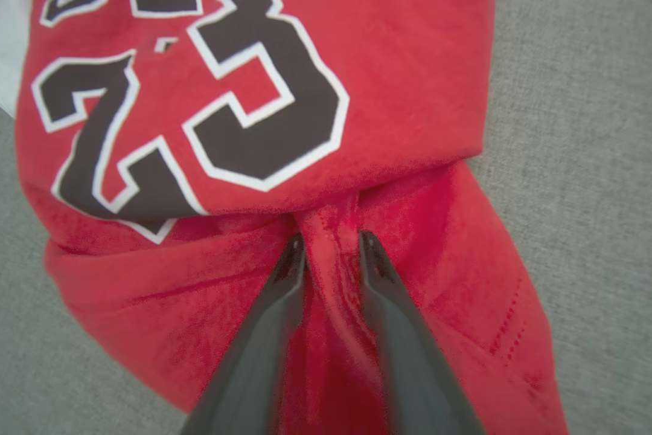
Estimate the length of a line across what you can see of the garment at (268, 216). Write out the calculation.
Real size ≈ 15.6 cm
Edges: (38, 216), (496, 216)
Size in pixels = 496 - 38 = 458 px
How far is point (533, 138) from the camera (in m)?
0.118
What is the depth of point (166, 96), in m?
0.083
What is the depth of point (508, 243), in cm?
9.8
